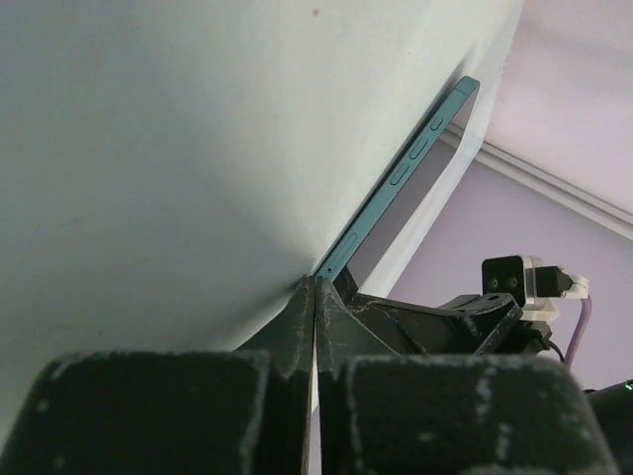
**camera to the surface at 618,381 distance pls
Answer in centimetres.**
54.0 cm

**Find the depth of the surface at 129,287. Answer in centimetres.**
6.1 cm

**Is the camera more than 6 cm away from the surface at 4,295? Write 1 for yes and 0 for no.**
0

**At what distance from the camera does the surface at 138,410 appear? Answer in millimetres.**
31 mm

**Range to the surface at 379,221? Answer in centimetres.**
16.3 cm

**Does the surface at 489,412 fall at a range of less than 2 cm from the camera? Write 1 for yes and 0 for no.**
0

